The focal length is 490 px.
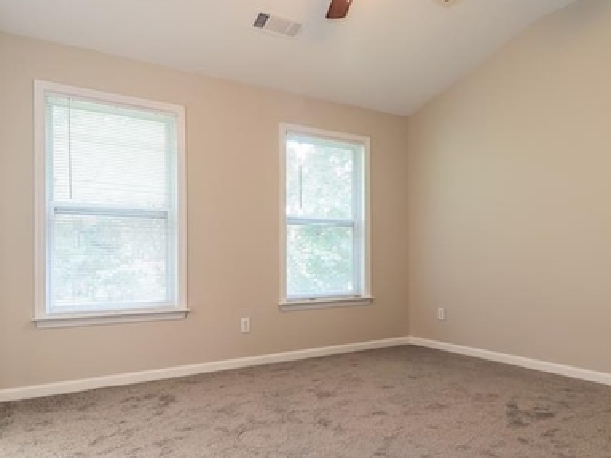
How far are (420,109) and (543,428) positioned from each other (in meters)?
3.28

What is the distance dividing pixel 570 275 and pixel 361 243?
5.91ft

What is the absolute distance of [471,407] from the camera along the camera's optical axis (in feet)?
9.48

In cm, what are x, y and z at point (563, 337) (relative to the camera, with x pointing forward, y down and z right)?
(369, 83, 197)

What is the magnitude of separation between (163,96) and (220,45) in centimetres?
56

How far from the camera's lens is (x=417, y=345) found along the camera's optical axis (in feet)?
15.8

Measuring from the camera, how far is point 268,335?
4110 millimetres

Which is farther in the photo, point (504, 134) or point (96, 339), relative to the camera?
point (504, 134)

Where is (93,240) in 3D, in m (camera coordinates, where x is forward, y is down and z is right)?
(3.41, 0.08, -1.45)

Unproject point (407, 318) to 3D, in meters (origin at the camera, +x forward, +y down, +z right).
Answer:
(4.99, 0.92, 1.05)

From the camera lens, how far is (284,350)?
419cm

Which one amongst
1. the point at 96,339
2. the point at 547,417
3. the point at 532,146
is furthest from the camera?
the point at 532,146

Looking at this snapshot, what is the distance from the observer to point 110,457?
2.20m

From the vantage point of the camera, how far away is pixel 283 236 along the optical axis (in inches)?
166

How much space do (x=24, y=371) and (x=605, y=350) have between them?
155 inches

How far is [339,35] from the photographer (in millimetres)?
3780

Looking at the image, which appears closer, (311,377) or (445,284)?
(311,377)

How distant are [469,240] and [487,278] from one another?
38 centimetres

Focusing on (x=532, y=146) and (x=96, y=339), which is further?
(x=532, y=146)

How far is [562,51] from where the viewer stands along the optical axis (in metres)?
3.81

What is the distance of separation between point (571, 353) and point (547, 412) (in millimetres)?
1036

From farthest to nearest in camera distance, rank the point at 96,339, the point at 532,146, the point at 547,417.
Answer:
the point at 532,146 > the point at 96,339 > the point at 547,417

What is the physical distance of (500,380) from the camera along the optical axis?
11.5 ft
